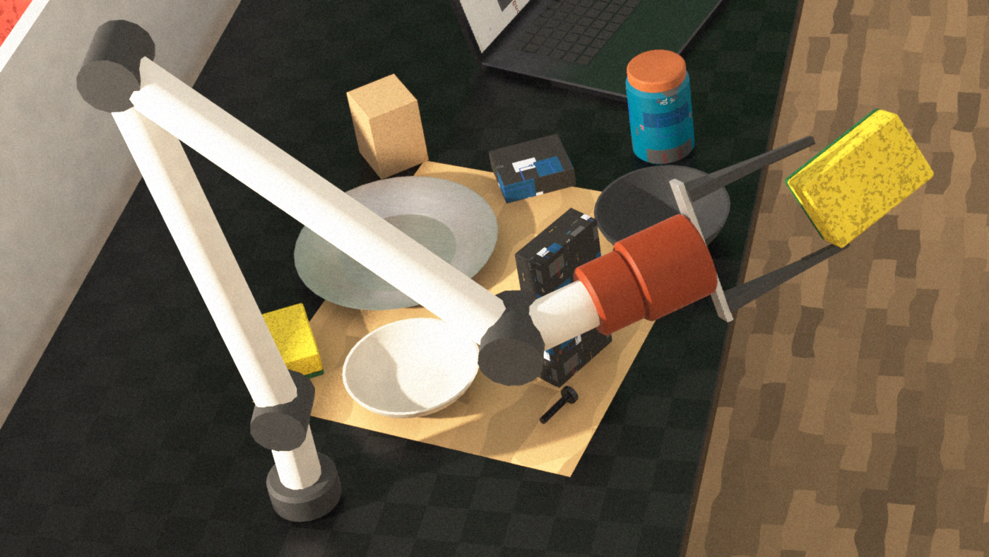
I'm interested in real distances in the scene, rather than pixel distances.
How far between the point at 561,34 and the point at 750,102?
279 millimetres

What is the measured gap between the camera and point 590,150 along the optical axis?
8.023 ft

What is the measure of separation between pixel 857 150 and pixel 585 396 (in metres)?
0.510

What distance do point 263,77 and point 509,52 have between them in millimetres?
322

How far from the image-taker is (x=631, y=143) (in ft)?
8.023

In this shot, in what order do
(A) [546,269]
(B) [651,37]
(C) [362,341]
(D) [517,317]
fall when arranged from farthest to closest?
(B) [651,37] > (C) [362,341] > (A) [546,269] > (D) [517,317]

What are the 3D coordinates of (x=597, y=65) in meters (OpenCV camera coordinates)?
(0.128, -0.265, 2.553)

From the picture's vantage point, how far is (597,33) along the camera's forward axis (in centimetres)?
260.4

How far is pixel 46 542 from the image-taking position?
2.076m

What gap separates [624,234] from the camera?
230.7 centimetres

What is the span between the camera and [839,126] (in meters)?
3.683

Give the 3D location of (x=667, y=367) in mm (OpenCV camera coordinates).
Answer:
(182, 93, 2150)

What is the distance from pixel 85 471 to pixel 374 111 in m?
0.554

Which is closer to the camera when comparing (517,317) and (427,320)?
(517,317)

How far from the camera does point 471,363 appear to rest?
2163 millimetres

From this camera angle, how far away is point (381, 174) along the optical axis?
245.0 cm

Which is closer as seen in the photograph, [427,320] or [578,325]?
[578,325]
